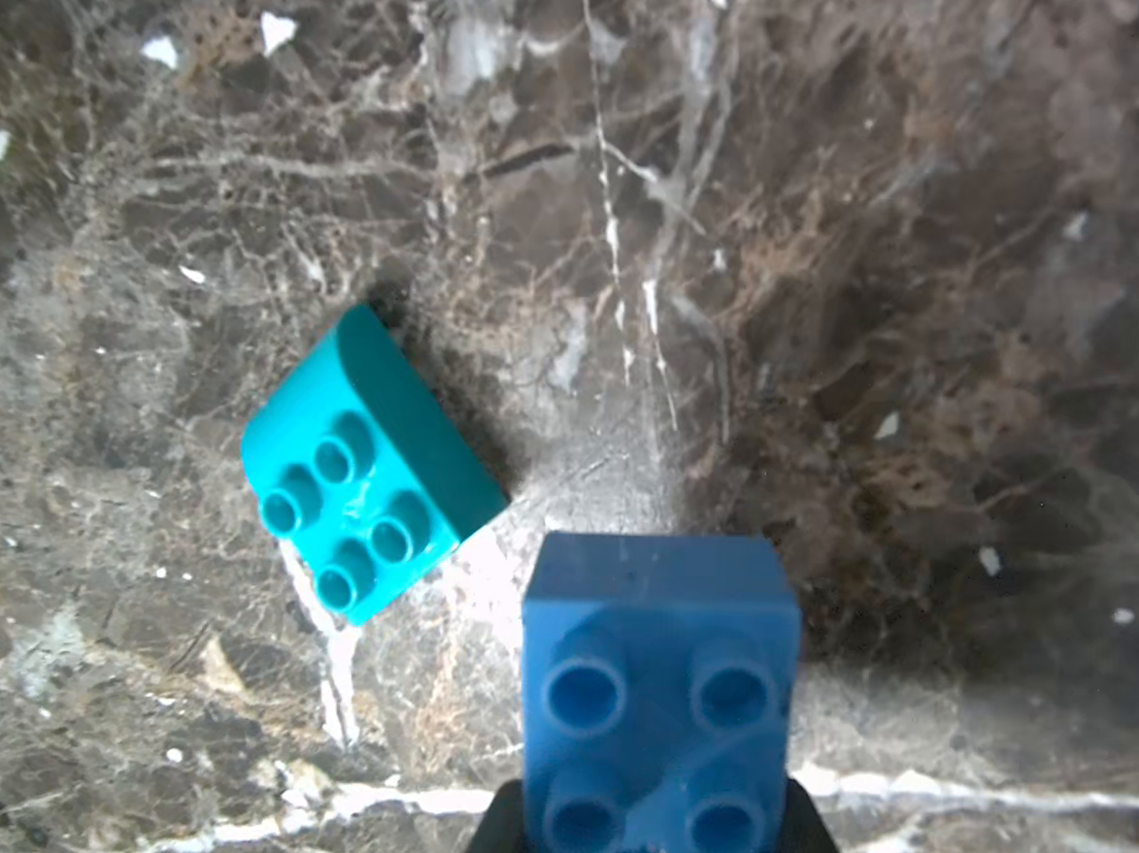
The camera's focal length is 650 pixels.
How wide must the gripper open to fit around the teal brick at [367, 475], in millimeters? Digits only.
38
I need to know which is nearer the camera, the teal brick at [367, 475] or the blue brick at [653, 737].
blue brick
